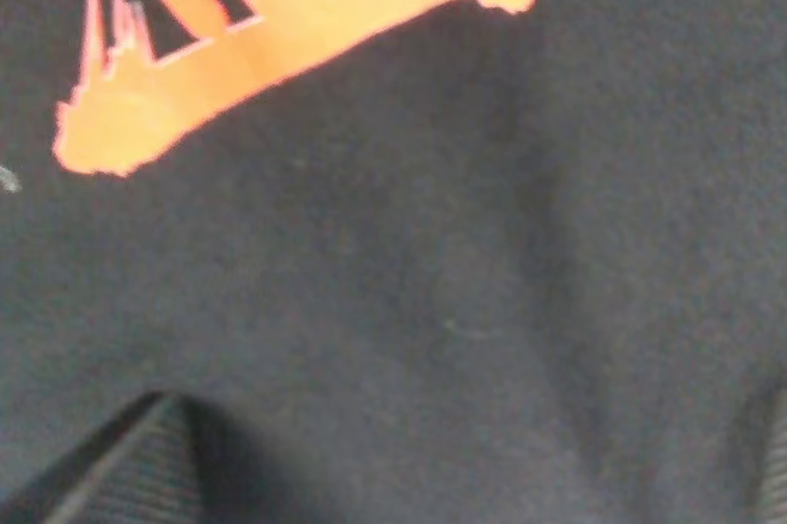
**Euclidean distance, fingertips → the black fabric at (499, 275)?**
0.022 m

